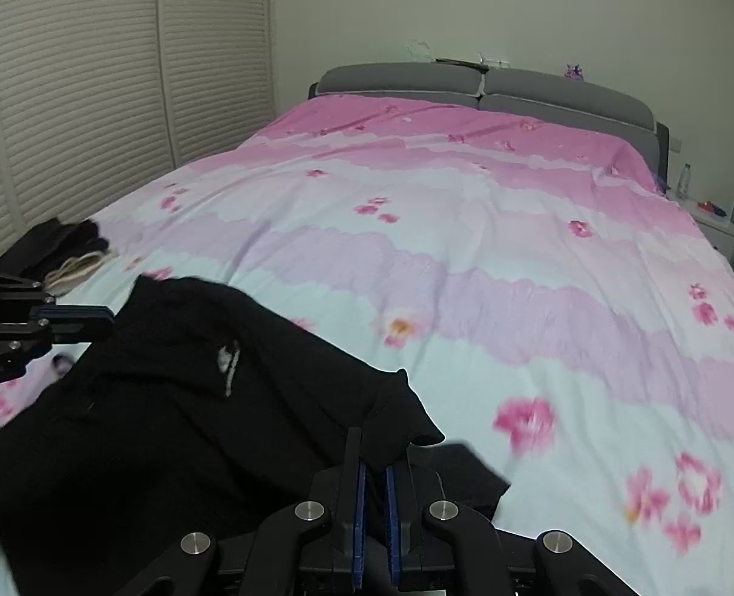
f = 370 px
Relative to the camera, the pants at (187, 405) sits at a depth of 12.1 inches.
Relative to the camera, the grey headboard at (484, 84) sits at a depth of 62.0 inches.
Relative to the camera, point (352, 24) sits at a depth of 71.7 inches.
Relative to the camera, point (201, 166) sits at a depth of 44.0 inches.
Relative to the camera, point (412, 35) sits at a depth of 68.6 inches.
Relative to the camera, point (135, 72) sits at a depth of 50.2 inches.
